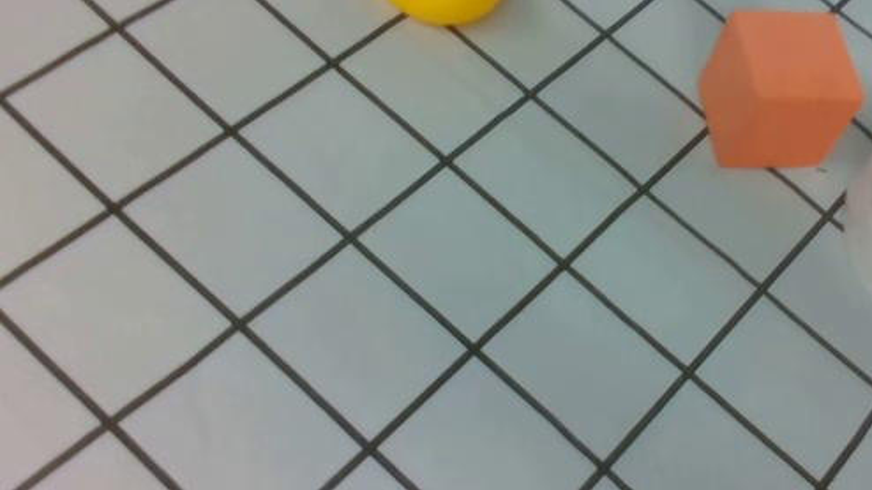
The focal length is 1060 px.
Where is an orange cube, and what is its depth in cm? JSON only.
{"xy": [777, 87], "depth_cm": 32.3}
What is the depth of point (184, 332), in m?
0.283
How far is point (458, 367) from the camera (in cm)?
29.6
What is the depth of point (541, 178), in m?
0.334
